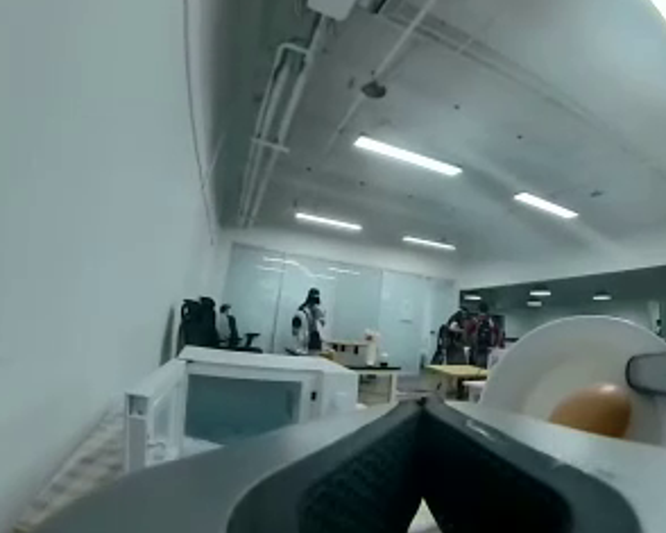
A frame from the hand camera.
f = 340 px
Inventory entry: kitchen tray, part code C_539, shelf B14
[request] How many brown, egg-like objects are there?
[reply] There is one brown, egg-like object.
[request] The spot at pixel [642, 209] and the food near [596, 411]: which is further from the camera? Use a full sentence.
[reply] For the spot at pixel [642, 209] versus the food near [596, 411], the deeper object is the spot at pixel [642, 209].
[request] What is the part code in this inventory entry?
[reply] C_539
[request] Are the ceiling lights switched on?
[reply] Yes, the ceiling lights are on.
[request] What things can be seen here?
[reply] A microwave-like white box, a white dish, a rounded brown item, tables, people or figures, ceiling lights and black gripper jaws.
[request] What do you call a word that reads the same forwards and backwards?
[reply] A word that reads the same both ways is called a palindrome.
